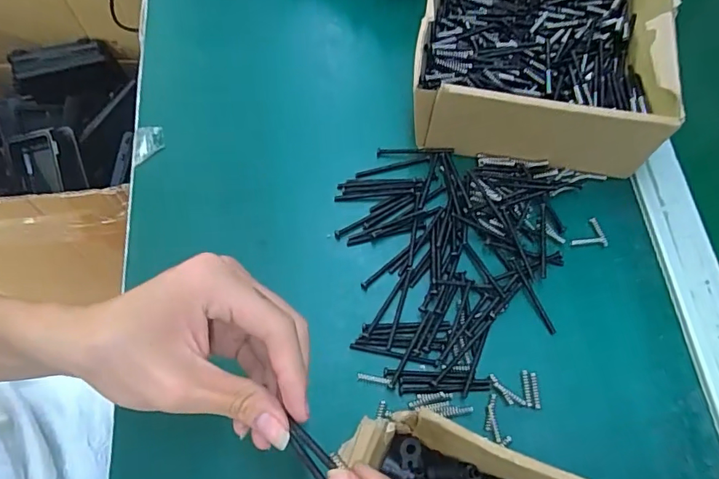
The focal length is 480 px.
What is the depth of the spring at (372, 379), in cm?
32.7
